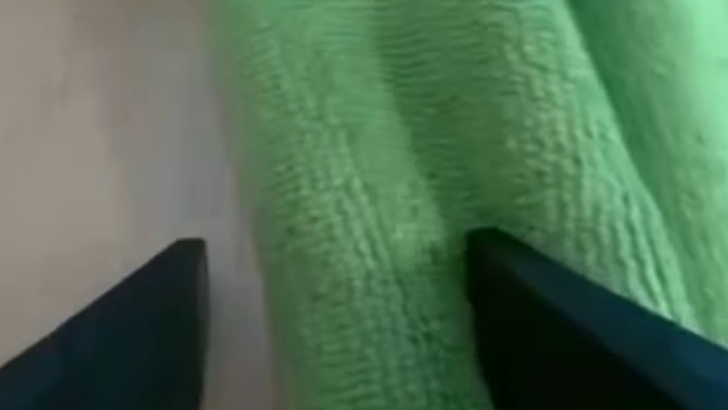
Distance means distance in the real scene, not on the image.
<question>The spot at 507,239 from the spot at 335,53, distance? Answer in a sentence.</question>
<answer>From the spot at 507,239 to the spot at 335,53 it is 3.4 centimetres.</answer>
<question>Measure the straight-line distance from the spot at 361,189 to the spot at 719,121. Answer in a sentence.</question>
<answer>As the crow flies, the spot at 361,189 to the spot at 719,121 is 5.1 centimetres.</answer>
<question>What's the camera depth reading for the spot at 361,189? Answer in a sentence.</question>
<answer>From the lens, the spot at 361,189 is about 9.9 centimetres away.</answer>
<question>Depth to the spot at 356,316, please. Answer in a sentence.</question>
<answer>The distance between the lens and the spot at 356,316 is 9.5 centimetres.</answer>
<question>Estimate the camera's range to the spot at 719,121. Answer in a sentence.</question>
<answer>Relative to the camera, the spot at 719,121 sits at a depth of 11.0 centimetres.</answer>
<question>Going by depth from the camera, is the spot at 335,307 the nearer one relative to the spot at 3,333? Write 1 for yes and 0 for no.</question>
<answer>1</answer>
